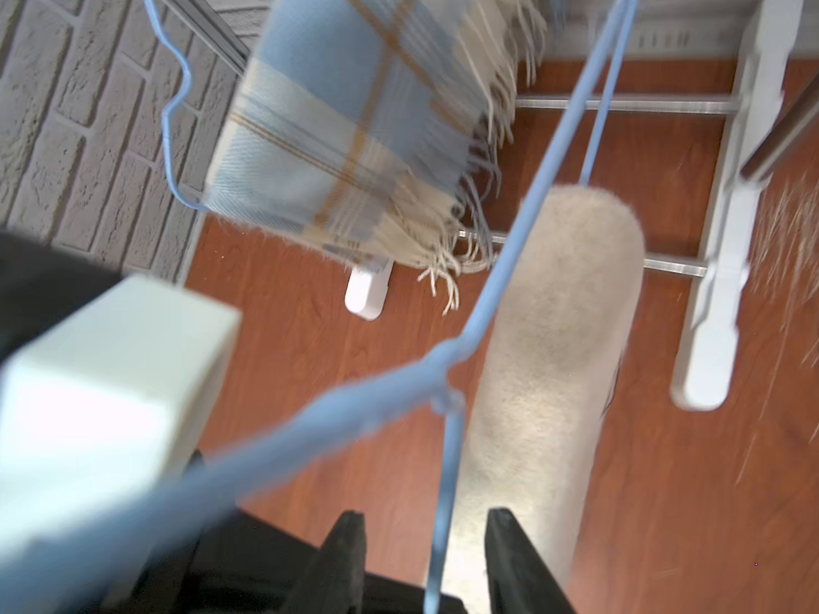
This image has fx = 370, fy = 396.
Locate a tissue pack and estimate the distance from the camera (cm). Tissue pack not visible.
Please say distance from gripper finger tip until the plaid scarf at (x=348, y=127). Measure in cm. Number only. 25.9
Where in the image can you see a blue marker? No blue marker in this image.
